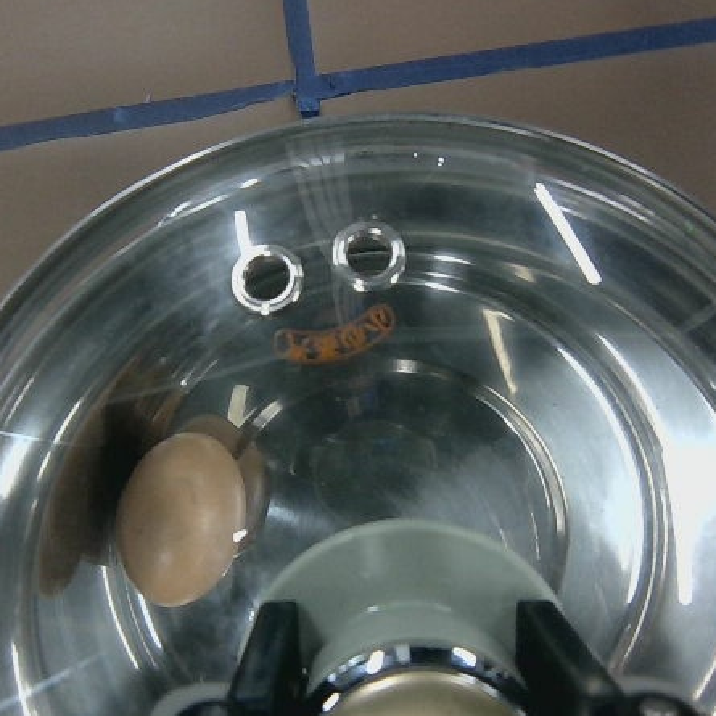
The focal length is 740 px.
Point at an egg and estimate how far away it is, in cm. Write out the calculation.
Location: (181, 517)
Edges: (181, 433), (181, 604)
Size in the image = 604 - 433 = 171 px
Real size ≈ 5.6 cm
Depth = focal length × real size / size in the image = 740 × 5.6 / 171 = 24.2 cm
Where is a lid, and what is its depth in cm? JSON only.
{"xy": [470, 324], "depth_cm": 24.4}
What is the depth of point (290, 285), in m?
0.222
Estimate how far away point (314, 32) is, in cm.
30.5
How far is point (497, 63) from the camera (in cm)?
30.7
